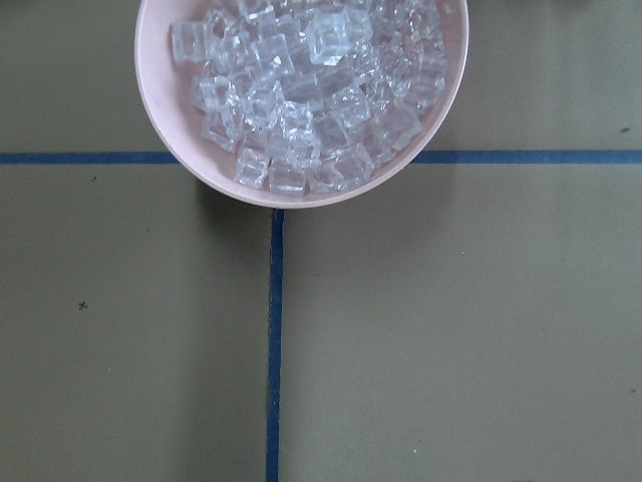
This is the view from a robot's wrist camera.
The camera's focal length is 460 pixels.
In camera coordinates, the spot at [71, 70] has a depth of 401 mm.
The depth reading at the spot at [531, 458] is 353 mm.
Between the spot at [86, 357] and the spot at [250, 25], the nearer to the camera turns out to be the spot at [250, 25].
